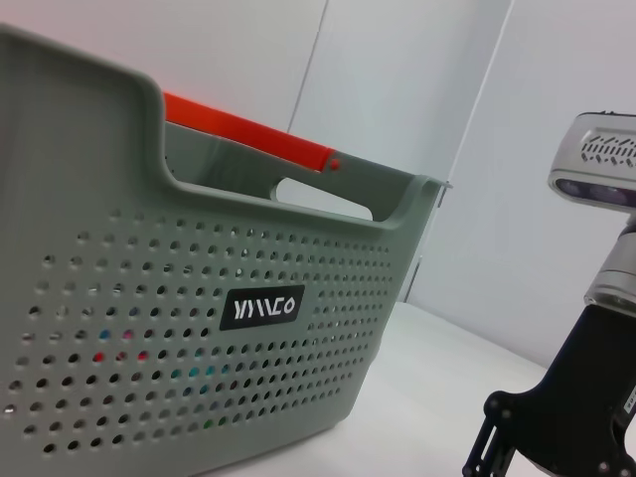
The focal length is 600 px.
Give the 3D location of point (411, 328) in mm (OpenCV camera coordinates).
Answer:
(135, 116, 819)

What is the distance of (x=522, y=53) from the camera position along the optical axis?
884 mm

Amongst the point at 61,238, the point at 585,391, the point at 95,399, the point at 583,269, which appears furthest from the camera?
the point at 583,269

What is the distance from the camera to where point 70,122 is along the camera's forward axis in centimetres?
20.7

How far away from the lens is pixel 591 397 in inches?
11.46

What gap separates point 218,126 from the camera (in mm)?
555

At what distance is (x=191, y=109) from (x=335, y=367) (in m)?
0.270

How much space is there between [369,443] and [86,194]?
30.0 cm

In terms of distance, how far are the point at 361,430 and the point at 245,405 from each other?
0.516ft

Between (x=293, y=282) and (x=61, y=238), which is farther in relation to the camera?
(x=293, y=282)

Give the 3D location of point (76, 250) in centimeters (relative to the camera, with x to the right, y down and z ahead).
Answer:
(-8.7, 0.3, 22.6)

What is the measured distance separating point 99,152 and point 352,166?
30.9 centimetres

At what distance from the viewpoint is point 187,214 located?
0.835 ft

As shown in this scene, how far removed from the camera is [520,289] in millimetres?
877

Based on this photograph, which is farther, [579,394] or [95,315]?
[579,394]

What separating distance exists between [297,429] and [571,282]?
0.585 m

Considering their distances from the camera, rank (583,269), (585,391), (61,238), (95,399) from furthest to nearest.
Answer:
1. (583,269)
2. (585,391)
3. (95,399)
4. (61,238)

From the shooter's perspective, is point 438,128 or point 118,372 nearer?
point 118,372

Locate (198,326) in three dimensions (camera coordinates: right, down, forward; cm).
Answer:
(-5.3, 3.9, 28.3)

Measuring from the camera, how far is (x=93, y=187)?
0.222 m

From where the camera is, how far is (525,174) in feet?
2.877

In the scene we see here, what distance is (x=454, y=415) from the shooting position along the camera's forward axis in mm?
552
